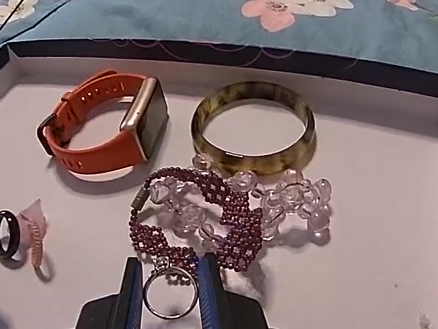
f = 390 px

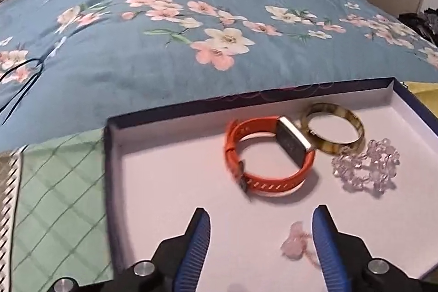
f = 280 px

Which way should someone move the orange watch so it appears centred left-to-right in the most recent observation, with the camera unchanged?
left
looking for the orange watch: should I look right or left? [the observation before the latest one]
left
